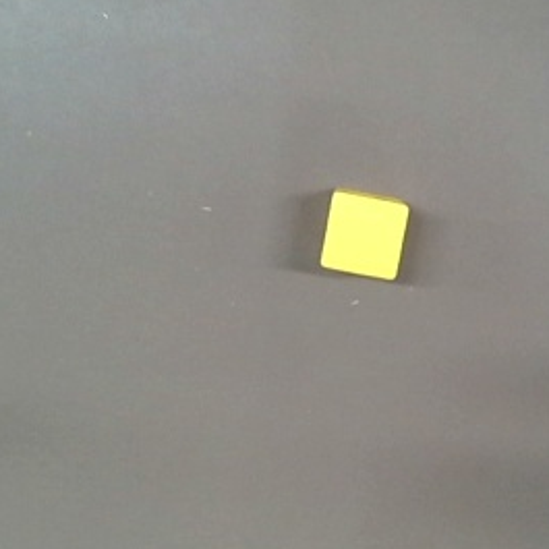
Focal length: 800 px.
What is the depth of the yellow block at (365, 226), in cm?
52.0
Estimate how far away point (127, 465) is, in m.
0.595
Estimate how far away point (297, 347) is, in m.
0.579
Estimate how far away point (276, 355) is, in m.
0.580
